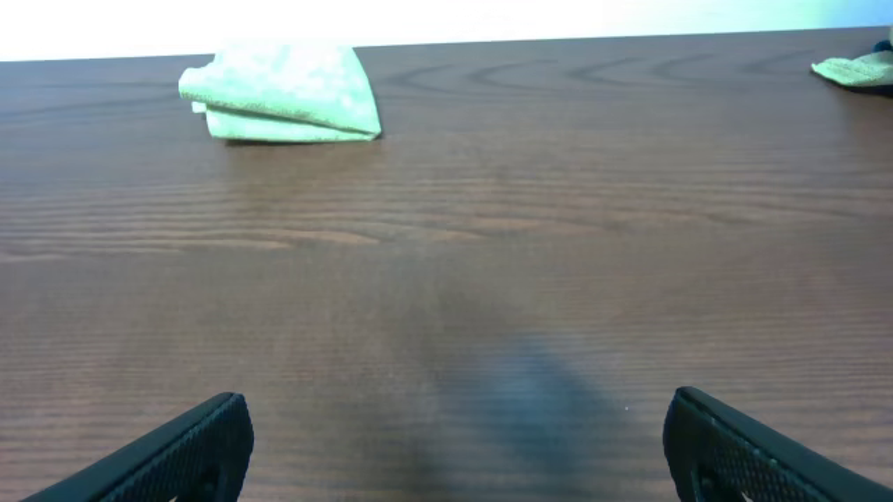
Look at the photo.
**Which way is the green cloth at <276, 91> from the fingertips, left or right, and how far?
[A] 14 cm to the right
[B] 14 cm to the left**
B

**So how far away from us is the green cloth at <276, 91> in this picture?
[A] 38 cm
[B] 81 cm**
A

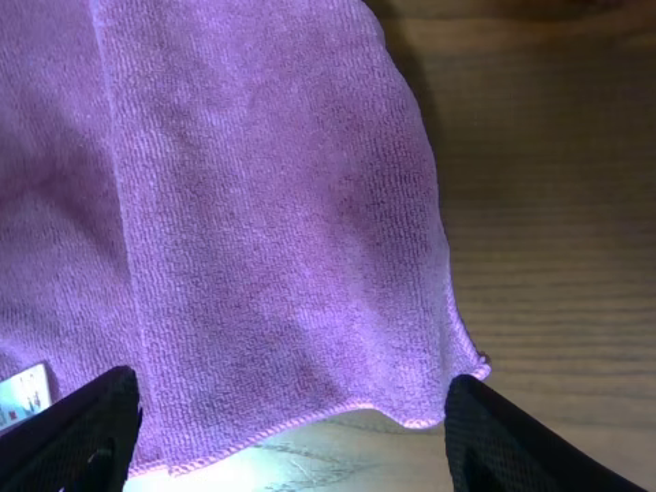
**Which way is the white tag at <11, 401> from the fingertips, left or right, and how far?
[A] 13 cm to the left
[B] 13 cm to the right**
A

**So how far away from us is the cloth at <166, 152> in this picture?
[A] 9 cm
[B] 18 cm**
B

